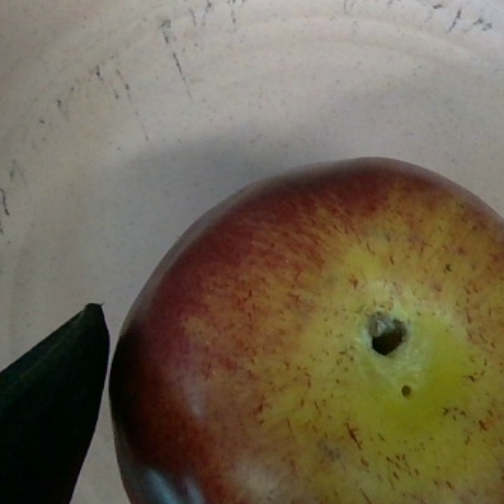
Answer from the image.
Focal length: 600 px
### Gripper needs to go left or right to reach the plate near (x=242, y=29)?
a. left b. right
a.

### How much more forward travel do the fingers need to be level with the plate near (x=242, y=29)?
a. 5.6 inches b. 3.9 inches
b.

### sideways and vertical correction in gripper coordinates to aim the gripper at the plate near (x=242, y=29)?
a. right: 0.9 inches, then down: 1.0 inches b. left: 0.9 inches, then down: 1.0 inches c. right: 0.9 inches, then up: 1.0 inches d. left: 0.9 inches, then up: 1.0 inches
d.

